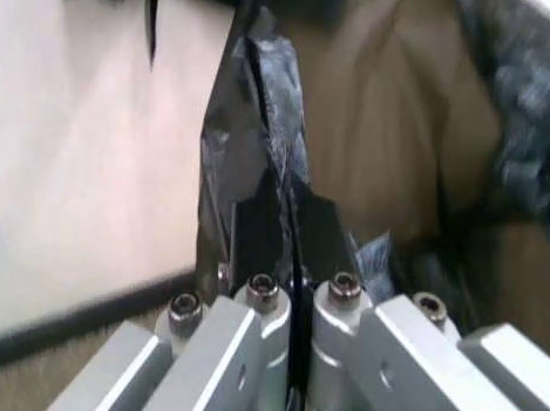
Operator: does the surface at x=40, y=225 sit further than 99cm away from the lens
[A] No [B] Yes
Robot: A
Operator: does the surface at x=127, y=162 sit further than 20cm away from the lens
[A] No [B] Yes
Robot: B
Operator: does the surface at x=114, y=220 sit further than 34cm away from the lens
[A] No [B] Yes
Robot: B
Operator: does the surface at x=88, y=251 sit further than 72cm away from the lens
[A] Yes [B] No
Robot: B
